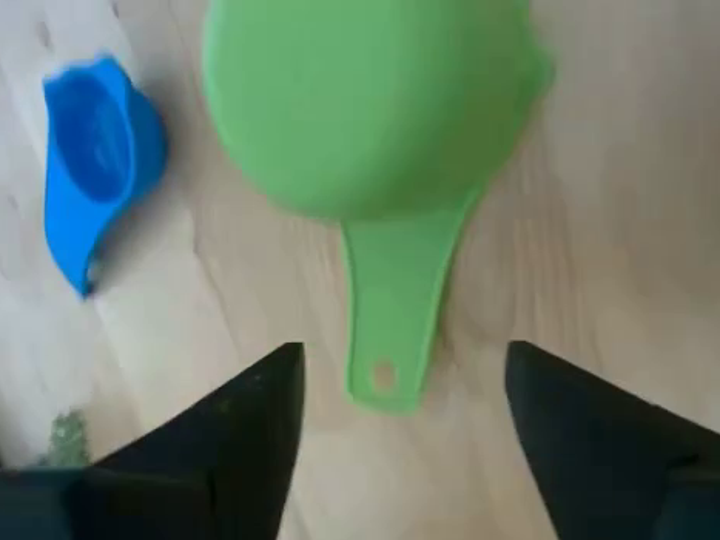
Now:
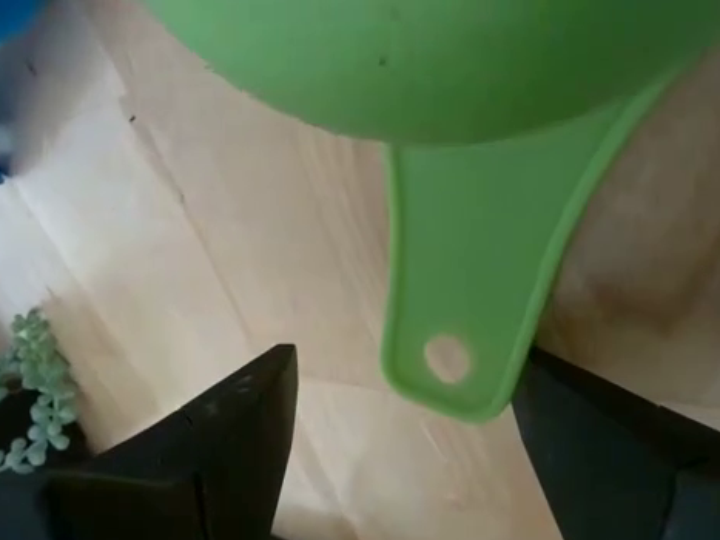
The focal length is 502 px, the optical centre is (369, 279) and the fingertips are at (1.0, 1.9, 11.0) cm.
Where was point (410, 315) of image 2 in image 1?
[361, 353]
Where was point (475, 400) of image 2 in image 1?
[401, 399]
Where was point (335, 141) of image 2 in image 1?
[319, 248]
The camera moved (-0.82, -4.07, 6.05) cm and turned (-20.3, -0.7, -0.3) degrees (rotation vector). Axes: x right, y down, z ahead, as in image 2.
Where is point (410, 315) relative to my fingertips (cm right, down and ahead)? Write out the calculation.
In image 1: (361, 353)
Lens distortion: small
With the camera's turn undone = (361, 353) rotated by (20.3, 0.7, 0.3) degrees = (367, 173)
Parallax in y = 173 − 315 = -142 px
Pixels from centre = 173 − 279 = -106 px
Depth = (focal length × move down − pixels from centre × move ahead) / parallax = (502 × (-4.07) − (-106) × 6.05) / (-142) = (-2043.14 − (-641.3)) / (-142) = -1401.84 / (-142) = 9.9 cm
Right of the camera = (x − centre x) × depth / focal length = (410 − 369) × 9.9 / 502 = 0.8 cm
Down from the camera = (y − centre y) × depth / focal length = (315 − 279) × 9.9 / 502 = 0.7 cm
From the fingertips = (right, down, depth) − fingertips = (0.8, 0.7, 9.9) − (1.0, 1.9, 11.0) = (-0.2, -1.2, -1.1) cm
Between the fingers? maybe
